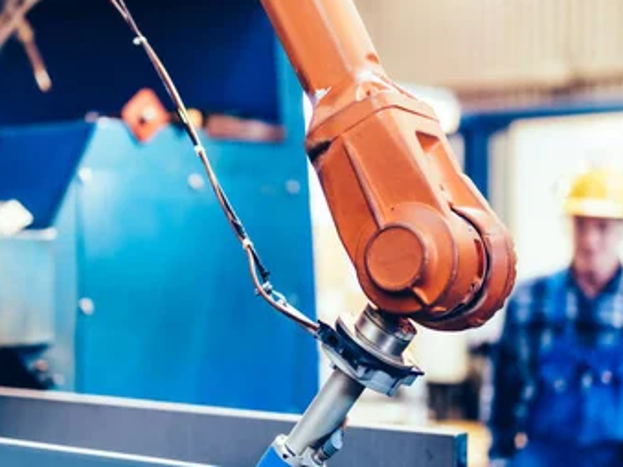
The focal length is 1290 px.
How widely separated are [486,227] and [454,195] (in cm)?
4

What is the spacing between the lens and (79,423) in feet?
5.48

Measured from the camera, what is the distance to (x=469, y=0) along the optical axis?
603 centimetres

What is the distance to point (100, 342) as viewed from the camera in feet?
6.62

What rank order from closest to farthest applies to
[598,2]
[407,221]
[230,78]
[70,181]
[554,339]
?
[407,221] < [70,181] < [230,78] < [554,339] < [598,2]

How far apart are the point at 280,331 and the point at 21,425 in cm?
72

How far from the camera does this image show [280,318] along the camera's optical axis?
7.71 feet

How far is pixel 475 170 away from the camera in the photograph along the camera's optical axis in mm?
4762

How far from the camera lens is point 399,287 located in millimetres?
1035

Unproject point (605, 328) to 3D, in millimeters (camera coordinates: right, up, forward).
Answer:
(668, -216, 2956)

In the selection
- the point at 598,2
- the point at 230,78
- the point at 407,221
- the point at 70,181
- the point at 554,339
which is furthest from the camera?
the point at 598,2

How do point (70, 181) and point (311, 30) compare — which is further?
point (70, 181)

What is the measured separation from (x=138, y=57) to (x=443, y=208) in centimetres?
169

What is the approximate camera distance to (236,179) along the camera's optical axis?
2.30 meters

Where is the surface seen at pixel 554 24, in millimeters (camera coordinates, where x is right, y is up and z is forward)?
(1042, 897, 5633)

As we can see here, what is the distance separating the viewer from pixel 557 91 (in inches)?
222

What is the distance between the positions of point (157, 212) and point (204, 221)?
0.36 feet

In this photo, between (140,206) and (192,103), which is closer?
(140,206)

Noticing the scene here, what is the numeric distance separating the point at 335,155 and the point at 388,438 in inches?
15.7

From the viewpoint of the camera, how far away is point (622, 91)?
5.41 m

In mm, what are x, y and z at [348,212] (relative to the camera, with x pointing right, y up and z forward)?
(31, 18, 1102)

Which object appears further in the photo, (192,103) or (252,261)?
(192,103)

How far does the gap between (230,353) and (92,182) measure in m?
0.42
